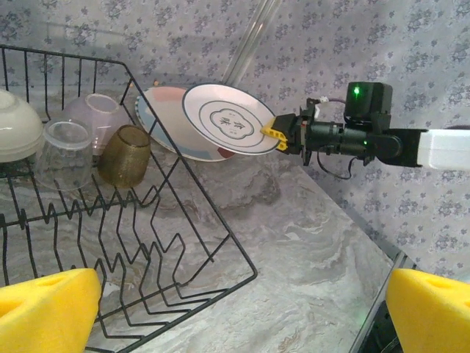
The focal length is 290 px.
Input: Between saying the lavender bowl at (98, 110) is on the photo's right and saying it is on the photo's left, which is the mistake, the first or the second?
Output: the first
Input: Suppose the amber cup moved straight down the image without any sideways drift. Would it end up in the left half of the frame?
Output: yes
